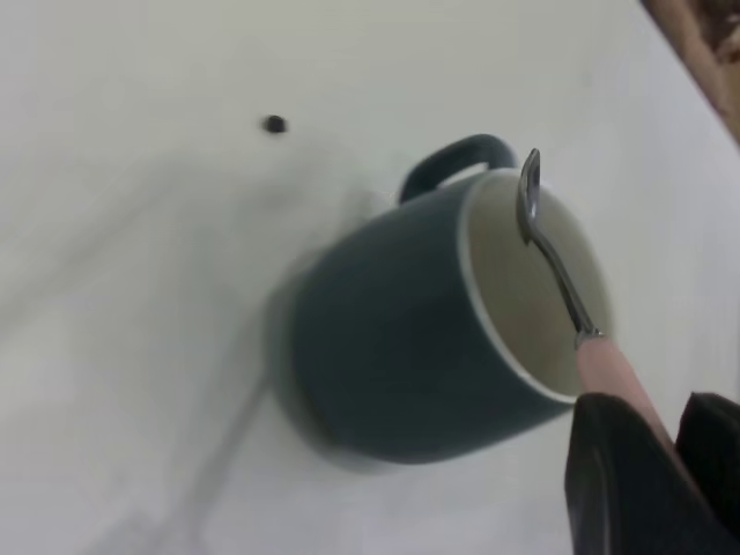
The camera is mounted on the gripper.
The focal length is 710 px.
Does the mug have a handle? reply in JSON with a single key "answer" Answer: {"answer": "yes"}
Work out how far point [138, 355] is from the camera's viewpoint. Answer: 0.226 m
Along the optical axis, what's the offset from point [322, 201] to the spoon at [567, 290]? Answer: -0.063 m
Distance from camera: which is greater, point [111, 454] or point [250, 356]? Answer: Point [250, 356]
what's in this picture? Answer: A dark blue-green mug with a pale interior sits on a whitish surface, with a pink-handled spoon held by black gripper fingers in front of its opening.
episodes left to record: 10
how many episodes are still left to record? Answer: There are 10 episodes left to record.
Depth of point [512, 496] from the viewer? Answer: 0.321 m
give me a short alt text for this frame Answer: A gripper holds a small spoon with a pink handle over a dark mug on a white surface.
